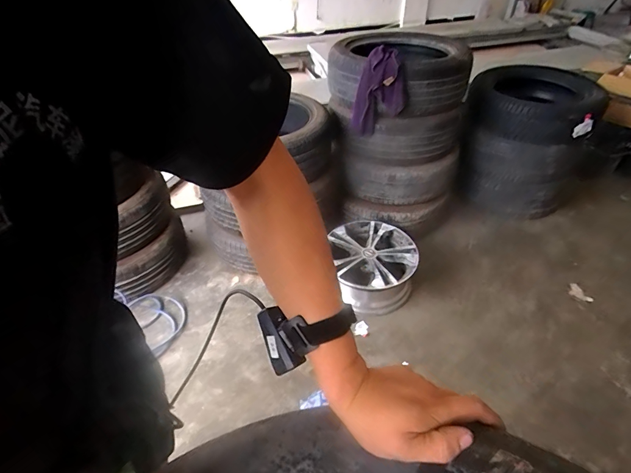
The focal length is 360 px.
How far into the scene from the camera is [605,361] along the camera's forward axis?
4.509 ft

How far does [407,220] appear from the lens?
1.736m

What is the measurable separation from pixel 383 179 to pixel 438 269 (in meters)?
0.690

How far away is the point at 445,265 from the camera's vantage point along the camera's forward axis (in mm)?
2056

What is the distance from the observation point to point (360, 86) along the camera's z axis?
4.885 ft

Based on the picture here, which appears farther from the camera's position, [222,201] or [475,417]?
[222,201]

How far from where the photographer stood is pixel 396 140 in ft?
5.299

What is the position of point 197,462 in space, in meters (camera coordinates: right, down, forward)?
(-0.120, 0.229, 0.365)

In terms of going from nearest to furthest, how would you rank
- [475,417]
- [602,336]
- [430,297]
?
[475,417], [602,336], [430,297]

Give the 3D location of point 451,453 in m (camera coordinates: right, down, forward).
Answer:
(0.114, 0.181, 0.303)

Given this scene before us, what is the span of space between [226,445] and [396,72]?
1.403m

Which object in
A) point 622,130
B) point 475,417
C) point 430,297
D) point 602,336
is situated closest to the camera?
point 475,417

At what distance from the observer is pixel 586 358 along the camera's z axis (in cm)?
138.8

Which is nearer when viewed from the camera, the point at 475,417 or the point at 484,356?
the point at 475,417

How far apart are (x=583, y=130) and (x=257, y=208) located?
1793 millimetres

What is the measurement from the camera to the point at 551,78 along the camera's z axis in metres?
1.766

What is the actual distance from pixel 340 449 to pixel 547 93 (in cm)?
210.3

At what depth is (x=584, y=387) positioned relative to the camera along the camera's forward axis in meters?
1.331

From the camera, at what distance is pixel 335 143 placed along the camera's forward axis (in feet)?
5.945

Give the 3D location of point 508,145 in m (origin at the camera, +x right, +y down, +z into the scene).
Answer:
(0.919, -0.433, 1.727)

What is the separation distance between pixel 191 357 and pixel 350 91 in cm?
131.0

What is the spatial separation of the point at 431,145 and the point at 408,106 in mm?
220

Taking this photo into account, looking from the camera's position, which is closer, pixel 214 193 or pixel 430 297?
pixel 214 193
